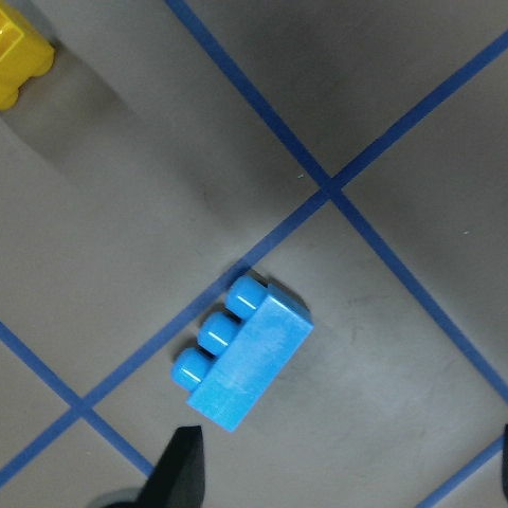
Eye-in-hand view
Determine if the end effector, advanced 3 in along its pointing direction, would still be short of the blue brick at (245, 354). Return JSON.
=> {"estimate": true}
Compared with the jaws, is the blue brick at (245, 354) on the left or the right? Return JSON.
=> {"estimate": "left"}
